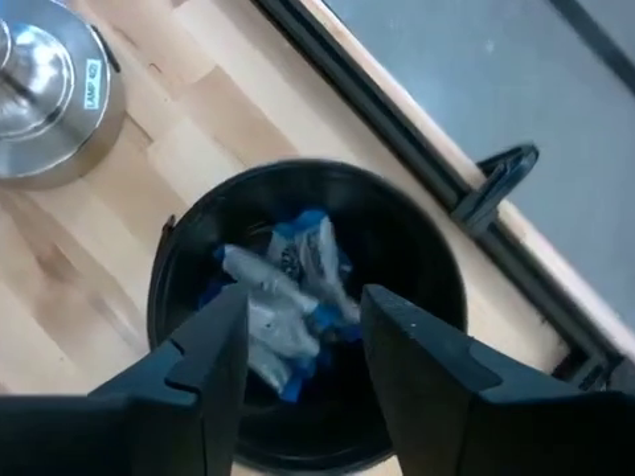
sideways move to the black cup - 1.3 cm right.
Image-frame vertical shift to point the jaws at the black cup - Down.
